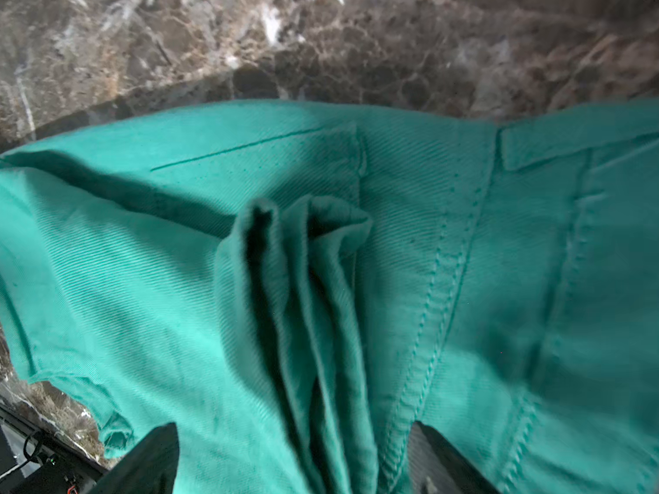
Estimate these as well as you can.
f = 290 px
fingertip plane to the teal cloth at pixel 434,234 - 0.04 metres
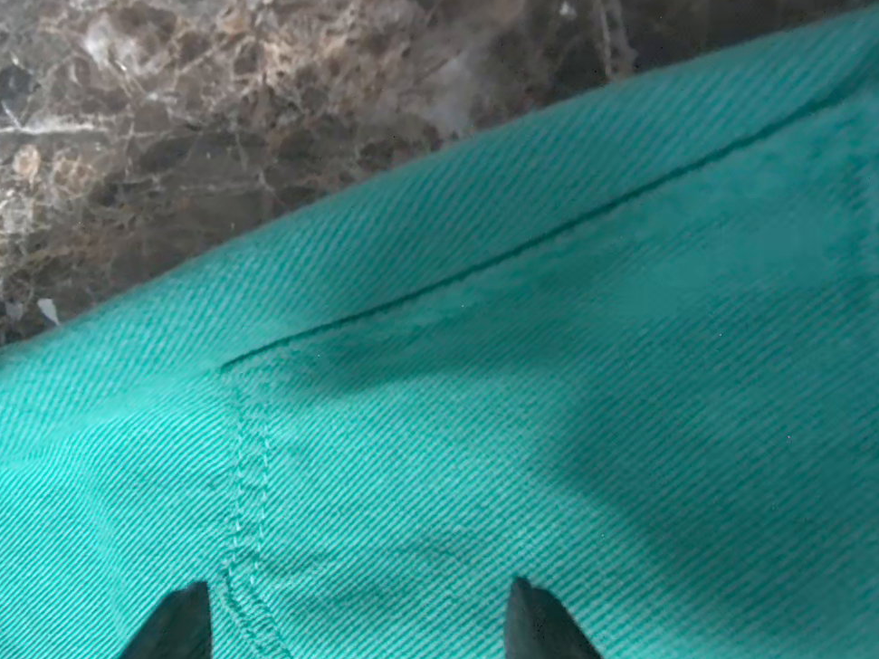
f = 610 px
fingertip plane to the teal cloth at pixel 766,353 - 0.03 metres
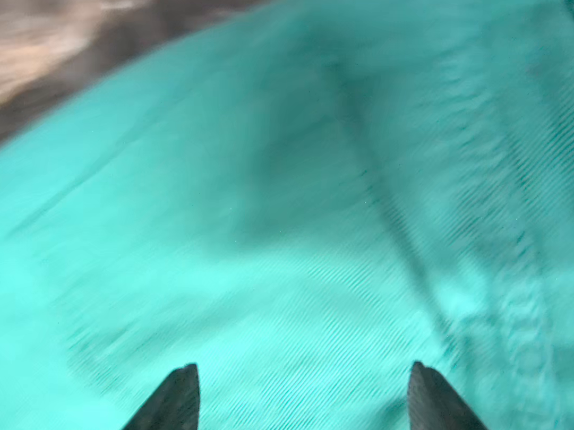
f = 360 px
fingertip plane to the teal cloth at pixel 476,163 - 0.04 metres
